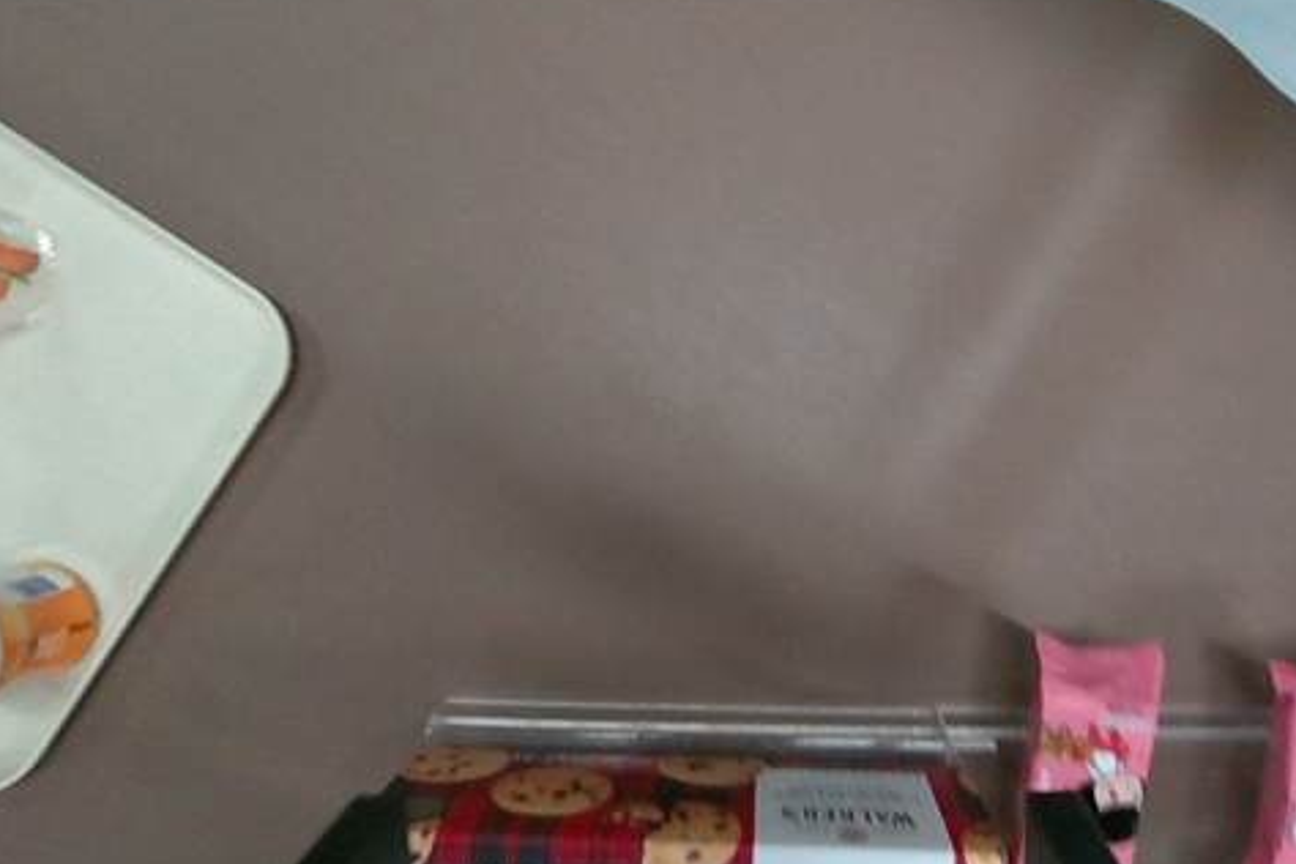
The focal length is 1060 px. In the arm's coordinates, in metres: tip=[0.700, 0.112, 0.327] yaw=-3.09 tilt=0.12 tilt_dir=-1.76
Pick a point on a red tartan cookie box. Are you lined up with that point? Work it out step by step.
Red tartan cookie box: at (698, 857)
Where the gripper would land: (758, 548)
Gap right in the image ≈ -0.022 m
Gap up in the image ≈ -0.098 m
Image right, in the arm's axes = (cos(yaw), sin(yaw)) = (cos(-3.09), sin(-3.09)) = (-0.999, -0.052)
Image up, in the arm's axes = (-sin(yaw), cos(yaw)) = (0.052, -0.999)
Move = gap right × image right + gap up × image up = -0.022 × (-0.999, -0.052) + (-0.098) × (0.052, -0.999) = (0.017, 0.099) m
Goal = tip + move = (0.700, 0.112) + (0.017, 0.099) = (0.717, 0.211) m
Distance to move = √(0.017² + 0.099²) = 0.100 m
Lined up (within 0.02 m)? 0.100 ≥ 0.02, so no
